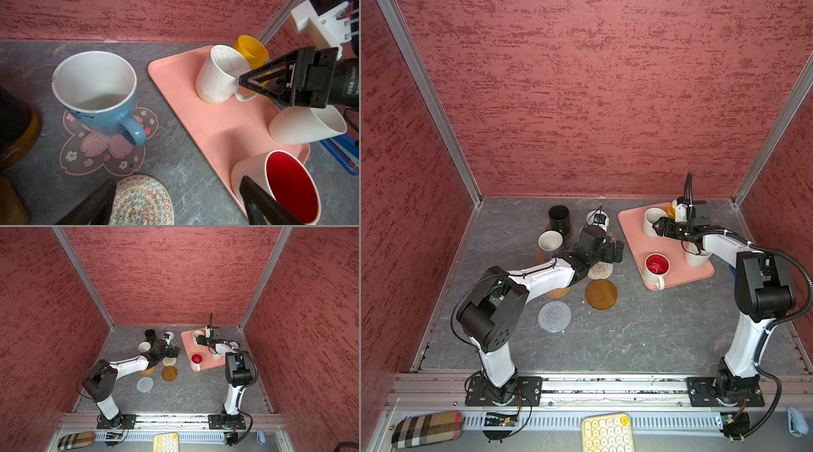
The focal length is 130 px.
To face the light blue cup near (94, 93) head-on, the hand should translate 12.0 centimeters to the left and 2.6 centimeters up.
Checking the zigzag-stitched woven round near (141, 200) against the pink flower coaster near (108, 154), the one nearer my gripper is the zigzag-stitched woven round.
The photo places the light blue cup near (94, 93) at a depth of 18.6 centimeters.
